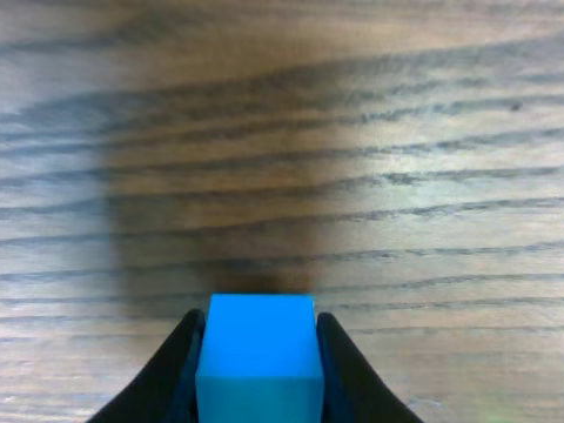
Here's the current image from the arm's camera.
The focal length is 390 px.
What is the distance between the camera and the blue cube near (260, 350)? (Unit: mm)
approximately 81 mm

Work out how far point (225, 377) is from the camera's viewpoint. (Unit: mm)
approximately 75 mm

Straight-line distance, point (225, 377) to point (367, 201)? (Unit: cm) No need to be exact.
approximately 5 cm

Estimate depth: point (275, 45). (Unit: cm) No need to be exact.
approximately 8 cm

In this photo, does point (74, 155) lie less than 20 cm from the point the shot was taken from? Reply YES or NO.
YES

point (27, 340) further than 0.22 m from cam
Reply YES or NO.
NO

